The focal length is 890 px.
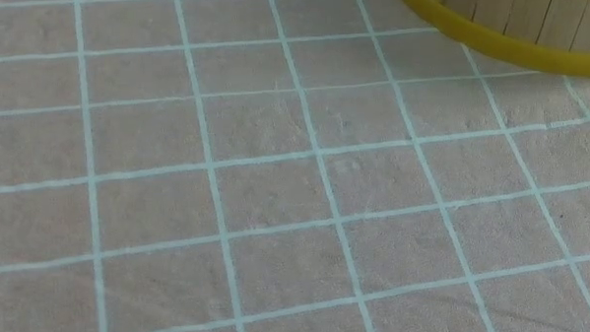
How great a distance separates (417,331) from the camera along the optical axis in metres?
0.367

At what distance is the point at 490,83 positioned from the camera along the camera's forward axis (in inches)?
18.81

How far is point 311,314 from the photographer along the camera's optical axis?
0.369 meters

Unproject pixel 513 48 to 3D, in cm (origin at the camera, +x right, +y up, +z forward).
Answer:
(12.0, 6.4, 47.7)

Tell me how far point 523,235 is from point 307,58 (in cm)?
15.1

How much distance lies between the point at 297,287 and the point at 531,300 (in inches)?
4.01

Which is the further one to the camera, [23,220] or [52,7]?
[52,7]

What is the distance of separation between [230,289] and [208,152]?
3.04 inches

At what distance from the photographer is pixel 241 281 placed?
378mm

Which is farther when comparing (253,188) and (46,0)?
(46,0)

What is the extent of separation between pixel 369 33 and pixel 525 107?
0.097 meters

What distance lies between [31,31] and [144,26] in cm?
5.4

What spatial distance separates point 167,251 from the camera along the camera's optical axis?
0.384 metres

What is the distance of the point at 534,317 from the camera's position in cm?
37.8

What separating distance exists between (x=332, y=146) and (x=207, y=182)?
6.4 centimetres

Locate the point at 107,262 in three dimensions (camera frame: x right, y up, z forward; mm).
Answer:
(-74, -38, 378)

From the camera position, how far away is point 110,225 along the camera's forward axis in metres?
0.391

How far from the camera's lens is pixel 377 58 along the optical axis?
0.482m

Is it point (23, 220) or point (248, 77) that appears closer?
point (23, 220)

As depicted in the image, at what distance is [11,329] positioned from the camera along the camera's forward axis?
35.5cm

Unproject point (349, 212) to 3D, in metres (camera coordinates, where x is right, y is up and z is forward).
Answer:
(0.025, -0.021, 0.407)
